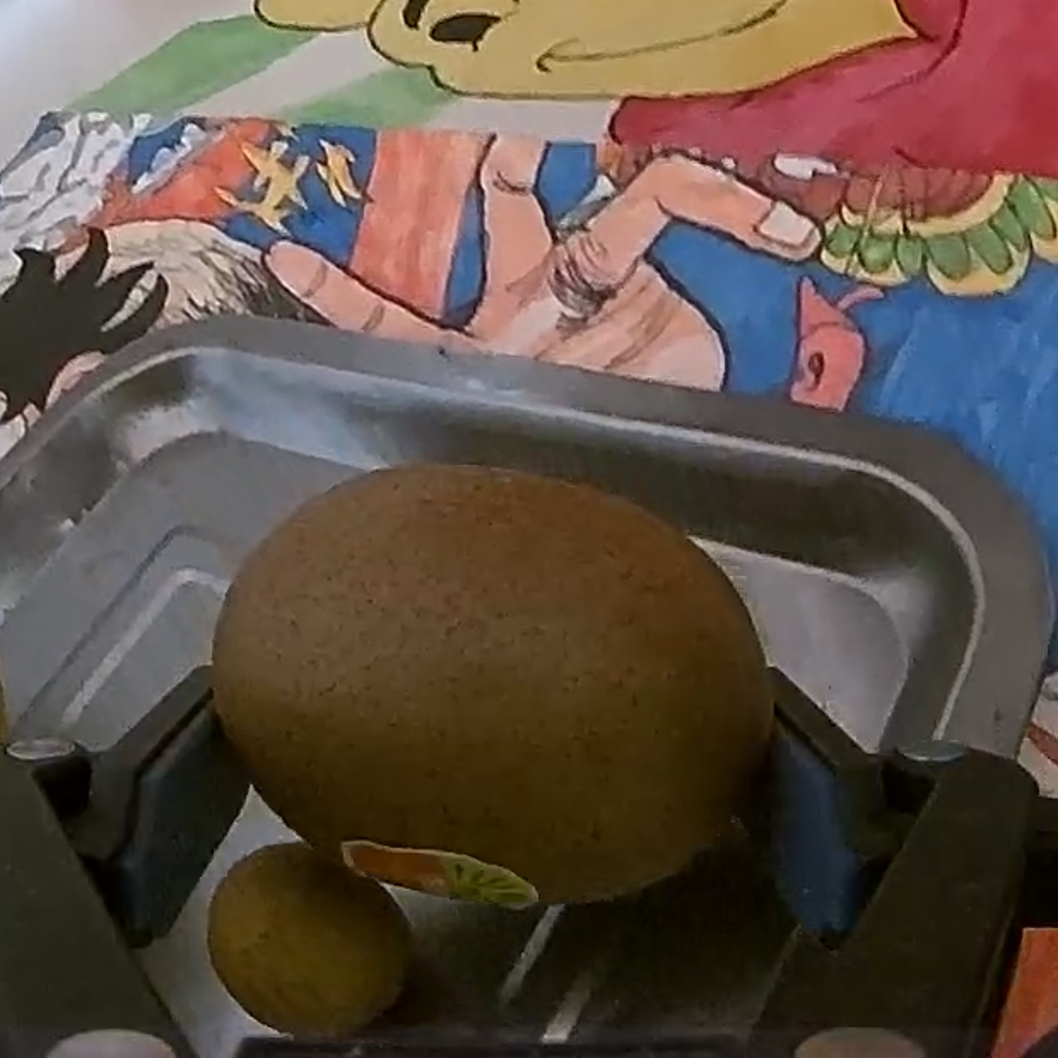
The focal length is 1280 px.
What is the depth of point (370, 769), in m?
0.113
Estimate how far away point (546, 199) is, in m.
0.256
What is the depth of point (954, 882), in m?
0.073
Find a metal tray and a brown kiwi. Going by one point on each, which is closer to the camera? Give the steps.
Metal tray: at (886, 563), depth ~ 17.9 cm
Brown kiwi: at (469, 670), depth ~ 11.2 cm
Comparison: 11.2 < 17.9
Closer to the camera: brown kiwi
